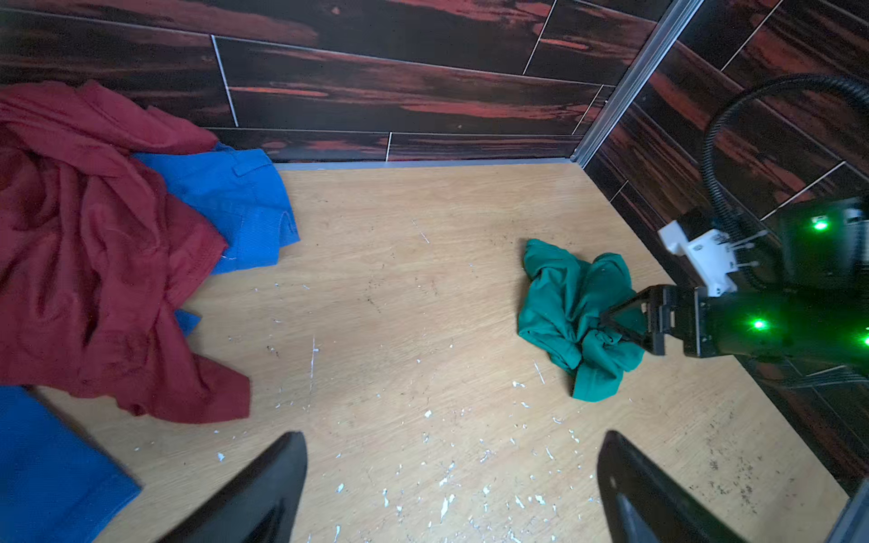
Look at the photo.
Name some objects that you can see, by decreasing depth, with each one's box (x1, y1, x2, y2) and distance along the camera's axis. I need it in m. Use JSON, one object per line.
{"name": "blue cloth", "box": [134, 143, 300, 274], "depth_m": 0.385}
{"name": "blue cloth", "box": [175, 310, 201, 338], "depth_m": 0.302}

